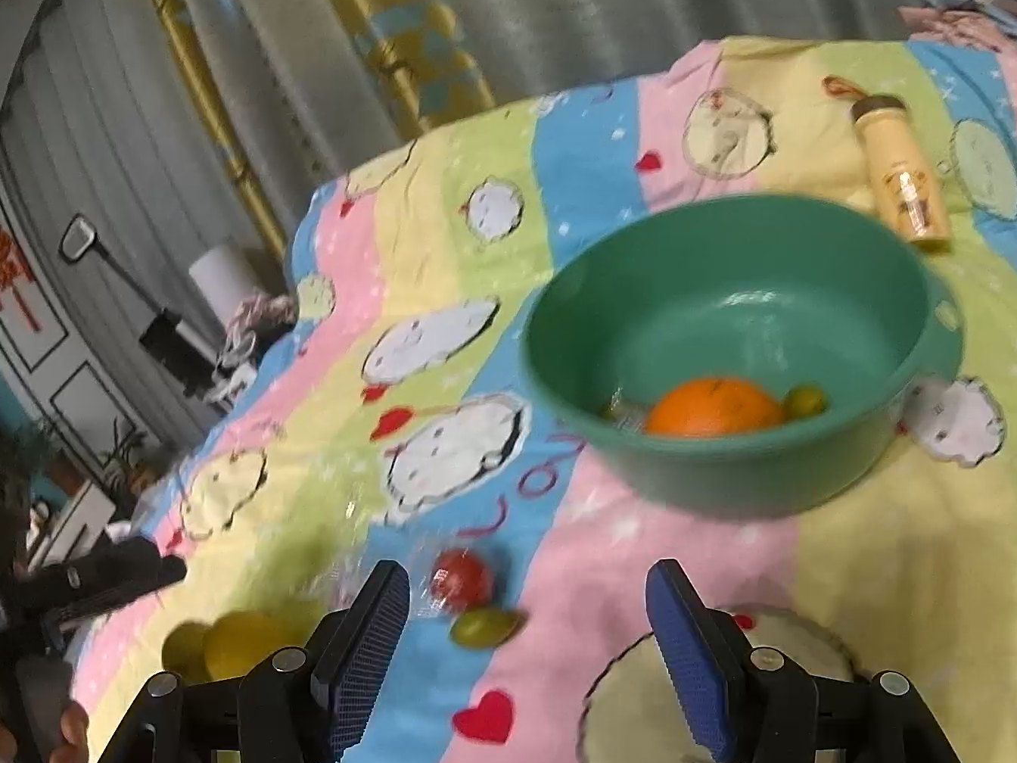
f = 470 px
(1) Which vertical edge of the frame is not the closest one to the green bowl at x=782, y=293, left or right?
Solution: Left
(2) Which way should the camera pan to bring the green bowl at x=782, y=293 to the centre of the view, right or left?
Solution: Right
